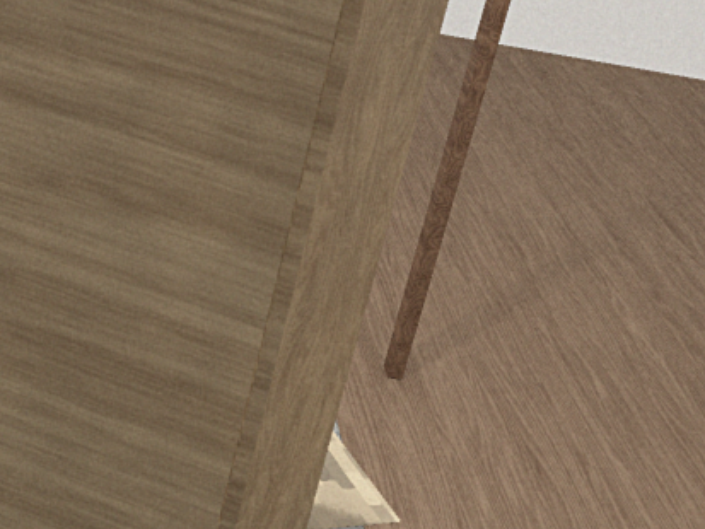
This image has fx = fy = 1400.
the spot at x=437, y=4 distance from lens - 0.701 m
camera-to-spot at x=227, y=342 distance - 0.584 m
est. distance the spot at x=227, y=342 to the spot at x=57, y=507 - 0.126 m
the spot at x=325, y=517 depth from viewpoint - 0.920 m
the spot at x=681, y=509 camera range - 2.878 m
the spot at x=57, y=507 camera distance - 0.639 m
